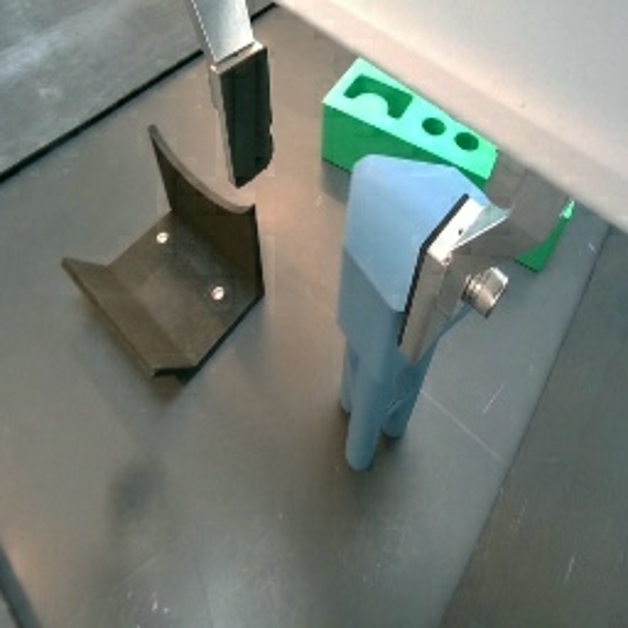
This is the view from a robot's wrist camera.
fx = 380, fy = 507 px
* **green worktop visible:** no
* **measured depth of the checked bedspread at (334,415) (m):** no checked bedspread in view
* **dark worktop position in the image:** (489,491)
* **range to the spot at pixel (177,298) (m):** 0.318
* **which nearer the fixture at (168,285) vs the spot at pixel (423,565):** spot at pixel (423,565)
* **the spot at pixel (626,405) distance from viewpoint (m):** 0.227
